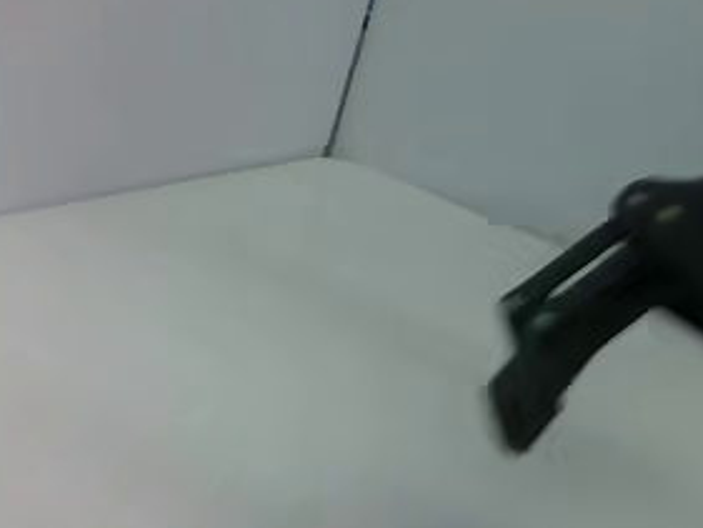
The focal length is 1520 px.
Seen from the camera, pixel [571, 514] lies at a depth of 592 millimeters.
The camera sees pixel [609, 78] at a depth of 941 millimeters.
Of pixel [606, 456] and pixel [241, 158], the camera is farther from pixel [241, 158].
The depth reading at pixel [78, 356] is 606 millimeters.
